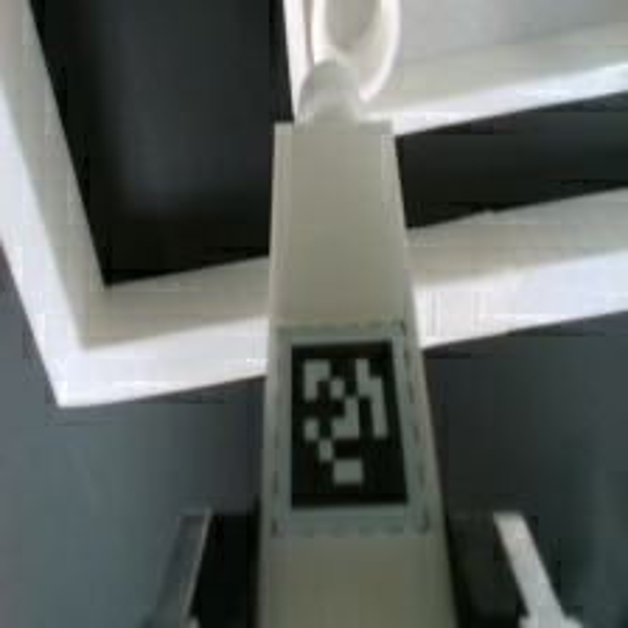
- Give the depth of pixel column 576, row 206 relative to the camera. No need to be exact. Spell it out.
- nine inches
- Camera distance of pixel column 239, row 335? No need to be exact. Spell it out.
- eight inches
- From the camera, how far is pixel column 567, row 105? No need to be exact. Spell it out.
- eight inches
